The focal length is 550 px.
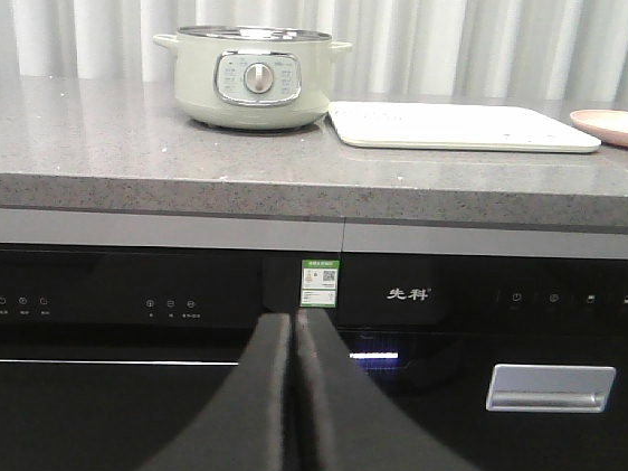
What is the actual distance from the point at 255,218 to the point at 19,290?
0.29 m

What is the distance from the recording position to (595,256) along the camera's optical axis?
681mm

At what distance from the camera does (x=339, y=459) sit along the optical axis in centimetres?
6.9

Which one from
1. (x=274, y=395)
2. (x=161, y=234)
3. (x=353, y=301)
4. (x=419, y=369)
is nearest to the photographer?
(x=274, y=395)

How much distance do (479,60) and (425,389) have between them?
0.77 meters

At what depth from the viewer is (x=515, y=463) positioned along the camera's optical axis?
0.81 m

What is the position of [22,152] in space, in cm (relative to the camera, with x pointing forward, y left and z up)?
(64.8, 34.7, 9.8)

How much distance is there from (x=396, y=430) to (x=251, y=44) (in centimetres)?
71.2

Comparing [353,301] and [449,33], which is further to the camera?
[449,33]

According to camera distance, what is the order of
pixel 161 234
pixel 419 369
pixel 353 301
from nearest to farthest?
pixel 161 234, pixel 353 301, pixel 419 369

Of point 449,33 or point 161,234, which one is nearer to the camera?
point 161,234

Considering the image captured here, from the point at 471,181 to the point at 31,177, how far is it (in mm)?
488

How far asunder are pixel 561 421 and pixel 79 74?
1080mm

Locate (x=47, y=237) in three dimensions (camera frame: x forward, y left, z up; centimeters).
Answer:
(61.8, 30.0, -0.3)

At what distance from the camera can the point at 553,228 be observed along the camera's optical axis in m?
0.65

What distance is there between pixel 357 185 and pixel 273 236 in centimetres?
11.4

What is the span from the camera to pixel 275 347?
0.10m

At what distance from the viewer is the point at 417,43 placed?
1.19 metres

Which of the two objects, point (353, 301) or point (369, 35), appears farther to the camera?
point (369, 35)

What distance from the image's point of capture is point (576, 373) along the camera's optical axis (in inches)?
29.60

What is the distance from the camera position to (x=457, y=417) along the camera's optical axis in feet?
2.53

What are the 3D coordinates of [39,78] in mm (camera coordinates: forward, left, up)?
(1119, 566, 323)

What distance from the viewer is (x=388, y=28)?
114.8cm
